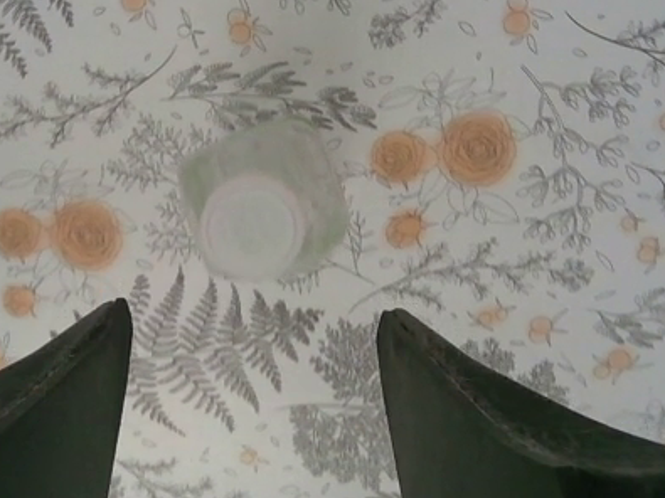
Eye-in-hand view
depth from camera for the spot at (275, 318)
In cm, please. No need to be exact. Leave out the unit.
37
What distance is the spot at (339, 152) from the camera at? In cm, please. No need to be exact. Leave out the unit.
35
Hey, which is nearer the camera, the squat bottle near (261, 202) or the spot at (632, 100)?
squat bottle near (261, 202)
Tell me the distance from the viewpoint to the spot at (83, 270). In cm, please. No need to be exact. Leave out the unit.
36
